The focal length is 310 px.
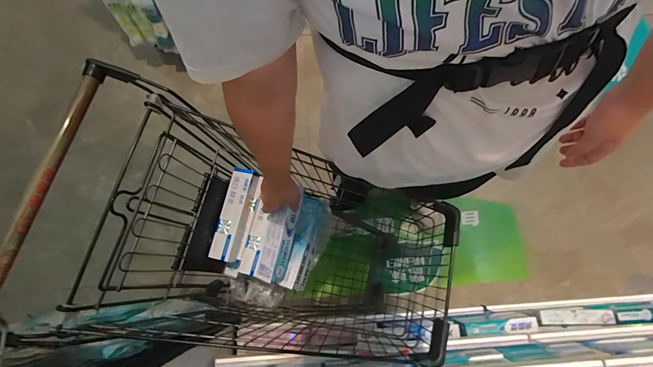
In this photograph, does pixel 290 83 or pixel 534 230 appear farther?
pixel 534 230

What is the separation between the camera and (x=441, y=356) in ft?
1.867

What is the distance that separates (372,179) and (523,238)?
1123 millimetres

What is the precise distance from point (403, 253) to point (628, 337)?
2.133 ft

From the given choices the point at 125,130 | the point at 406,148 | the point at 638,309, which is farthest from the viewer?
the point at 125,130

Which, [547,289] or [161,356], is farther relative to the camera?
[547,289]

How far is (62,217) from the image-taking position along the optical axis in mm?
1320

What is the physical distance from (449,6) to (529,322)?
110.0cm

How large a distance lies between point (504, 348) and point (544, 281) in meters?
0.641

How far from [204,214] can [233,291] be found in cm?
26.6

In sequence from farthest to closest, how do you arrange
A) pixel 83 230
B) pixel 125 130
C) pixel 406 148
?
1. pixel 125 130
2. pixel 83 230
3. pixel 406 148

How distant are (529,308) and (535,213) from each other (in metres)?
0.517

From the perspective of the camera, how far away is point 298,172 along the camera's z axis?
75.8 centimetres

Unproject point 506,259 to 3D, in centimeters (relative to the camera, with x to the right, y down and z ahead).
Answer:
(78.3, 32.9, 134.3)

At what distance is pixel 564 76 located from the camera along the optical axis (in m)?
0.281

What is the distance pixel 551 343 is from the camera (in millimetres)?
851

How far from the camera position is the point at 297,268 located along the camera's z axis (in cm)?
79.6

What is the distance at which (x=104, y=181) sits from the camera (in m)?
1.523

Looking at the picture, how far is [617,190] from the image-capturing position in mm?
1377

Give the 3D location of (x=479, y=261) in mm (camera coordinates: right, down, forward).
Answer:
(662, 339, 1341)

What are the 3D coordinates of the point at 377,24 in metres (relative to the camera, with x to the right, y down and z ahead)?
(0.036, -0.112, 0.218)

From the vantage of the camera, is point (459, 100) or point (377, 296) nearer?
point (459, 100)

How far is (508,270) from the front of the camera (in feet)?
4.358
